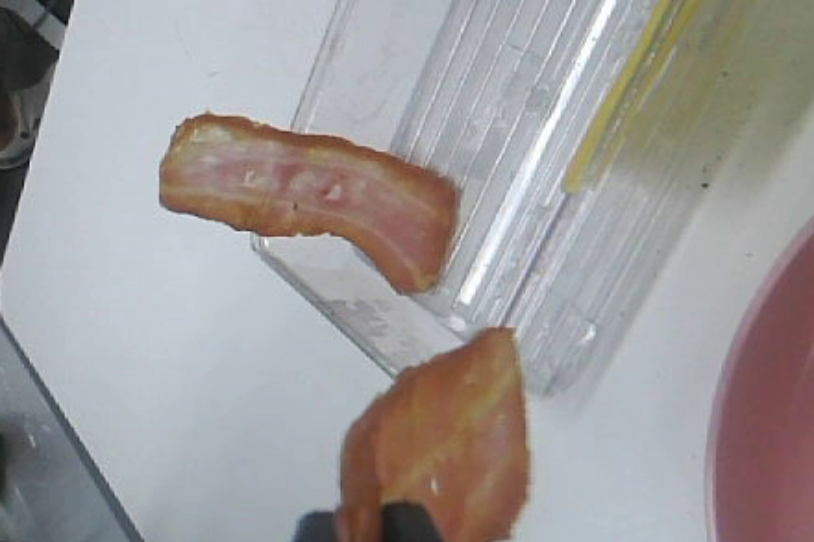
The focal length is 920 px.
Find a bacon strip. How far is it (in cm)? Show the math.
Location: (245, 174)
Endpoints: (170, 142), (449, 243)
Apparent span = sqrt((449 - 170)**2 + (243 - 142)**2) = 297 px
Real span ~ 11.2 cm
Depth = focal length * real span / apparent span = 920 * 11.2 / 297 = 34.7 cm
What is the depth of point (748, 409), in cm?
24.9
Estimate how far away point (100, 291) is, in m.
0.560
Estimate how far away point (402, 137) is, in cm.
38.0
